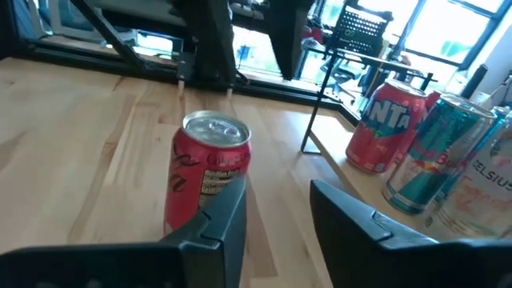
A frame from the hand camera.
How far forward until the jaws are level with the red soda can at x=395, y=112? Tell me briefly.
That'd be 217 mm.

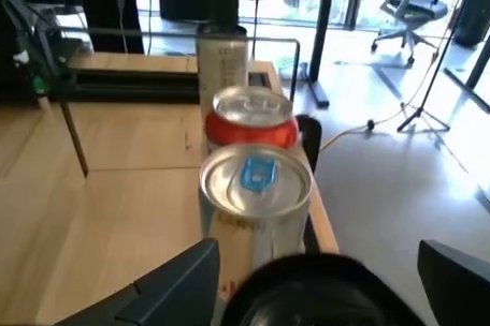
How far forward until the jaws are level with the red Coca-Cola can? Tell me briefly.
That'd be 134 mm.

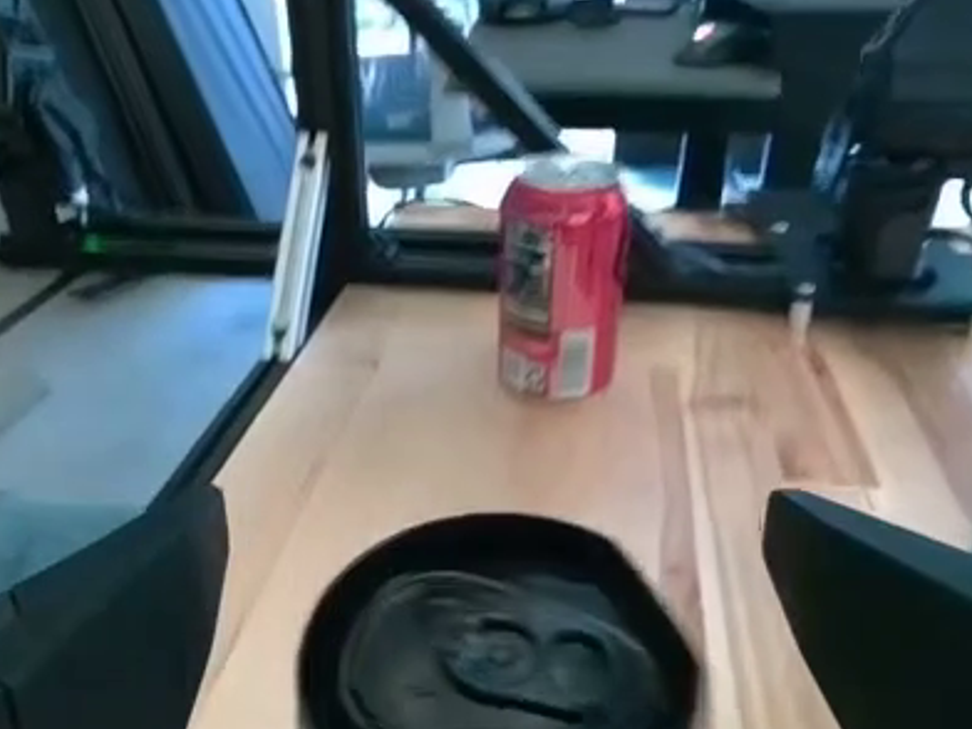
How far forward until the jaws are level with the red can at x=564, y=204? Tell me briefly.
That'd be 293 mm.

